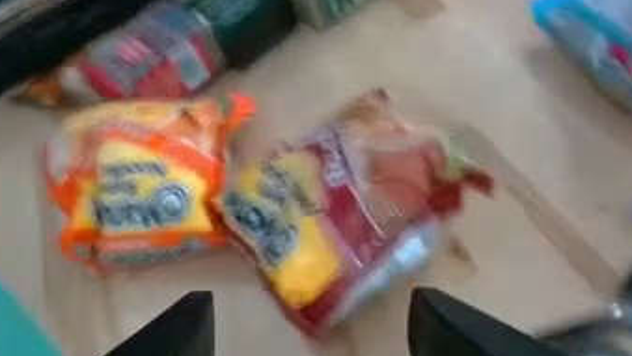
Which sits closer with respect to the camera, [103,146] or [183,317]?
[183,317]

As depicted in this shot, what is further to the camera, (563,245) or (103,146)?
(103,146)

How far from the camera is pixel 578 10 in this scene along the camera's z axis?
32.9cm

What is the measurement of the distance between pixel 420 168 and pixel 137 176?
0.524 ft

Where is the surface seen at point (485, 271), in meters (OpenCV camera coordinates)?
(0.077, 0.043, 0.281)

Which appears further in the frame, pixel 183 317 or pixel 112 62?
pixel 112 62

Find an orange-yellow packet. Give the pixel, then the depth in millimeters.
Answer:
(140, 178), 328 millimeters

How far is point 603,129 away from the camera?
313 millimetres

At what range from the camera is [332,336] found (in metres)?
0.282

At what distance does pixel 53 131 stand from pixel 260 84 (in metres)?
0.178

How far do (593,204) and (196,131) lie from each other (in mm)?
211

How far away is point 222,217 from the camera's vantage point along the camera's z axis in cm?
31.6

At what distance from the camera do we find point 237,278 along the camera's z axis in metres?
0.320

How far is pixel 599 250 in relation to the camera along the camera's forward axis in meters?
0.272

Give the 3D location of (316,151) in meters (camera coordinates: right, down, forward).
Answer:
(-0.001, -0.011, 0.274)

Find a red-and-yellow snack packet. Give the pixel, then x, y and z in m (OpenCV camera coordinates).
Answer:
[355,224], at (0.015, 0.019, 0.251)

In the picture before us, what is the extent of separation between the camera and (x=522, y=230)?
289mm

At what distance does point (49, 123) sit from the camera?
0.478m

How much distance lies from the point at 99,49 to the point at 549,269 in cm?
33.4
